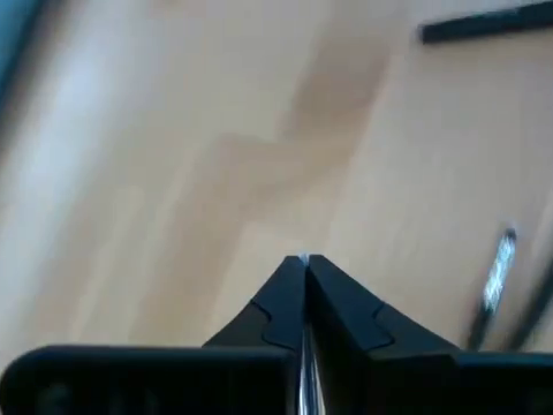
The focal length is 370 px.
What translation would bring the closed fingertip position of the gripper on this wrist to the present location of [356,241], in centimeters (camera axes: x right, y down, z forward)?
(3.7, -0.2, 9.3)

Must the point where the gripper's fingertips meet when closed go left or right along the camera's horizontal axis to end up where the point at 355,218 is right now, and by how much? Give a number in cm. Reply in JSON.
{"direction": "right", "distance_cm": 3.7}

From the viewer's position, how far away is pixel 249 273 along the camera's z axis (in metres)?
0.22

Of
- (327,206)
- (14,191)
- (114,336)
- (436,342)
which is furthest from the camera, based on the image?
(14,191)

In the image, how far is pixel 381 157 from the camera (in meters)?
0.21

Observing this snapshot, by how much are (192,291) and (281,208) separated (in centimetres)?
7.4

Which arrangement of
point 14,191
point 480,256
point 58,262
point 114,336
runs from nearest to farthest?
point 480,256
point 114,336
point 58,262
point 14,191

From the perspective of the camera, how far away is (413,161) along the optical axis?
0.20 m

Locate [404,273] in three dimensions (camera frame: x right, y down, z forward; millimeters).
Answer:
(65, 34, 191)

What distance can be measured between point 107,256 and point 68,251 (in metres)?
0.04

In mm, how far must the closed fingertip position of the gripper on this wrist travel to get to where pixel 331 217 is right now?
104

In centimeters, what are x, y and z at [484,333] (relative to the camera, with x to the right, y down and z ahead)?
(9.5, 5.8, 17.4)

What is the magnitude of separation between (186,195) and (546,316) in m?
0.20

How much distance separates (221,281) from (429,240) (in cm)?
11.7

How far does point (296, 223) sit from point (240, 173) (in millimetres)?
49

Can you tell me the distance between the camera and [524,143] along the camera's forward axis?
18.8 cm

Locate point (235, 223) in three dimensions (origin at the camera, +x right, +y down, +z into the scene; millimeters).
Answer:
(-25, 10, 227)

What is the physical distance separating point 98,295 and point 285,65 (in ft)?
0.65

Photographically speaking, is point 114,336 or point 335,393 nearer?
point 335,393

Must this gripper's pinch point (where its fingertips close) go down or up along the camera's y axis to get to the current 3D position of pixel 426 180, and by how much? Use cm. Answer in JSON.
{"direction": "up", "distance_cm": 3.4}

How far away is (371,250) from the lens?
199 mm

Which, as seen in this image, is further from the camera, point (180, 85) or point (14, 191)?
point (14, 191)

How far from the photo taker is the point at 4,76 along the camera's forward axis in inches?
12.33

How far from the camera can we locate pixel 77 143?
28.4 cm

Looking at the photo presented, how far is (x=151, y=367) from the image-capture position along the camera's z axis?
0.03 m

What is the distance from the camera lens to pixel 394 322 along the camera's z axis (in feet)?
0.23

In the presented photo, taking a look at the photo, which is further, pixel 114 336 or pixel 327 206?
pixel 114 336
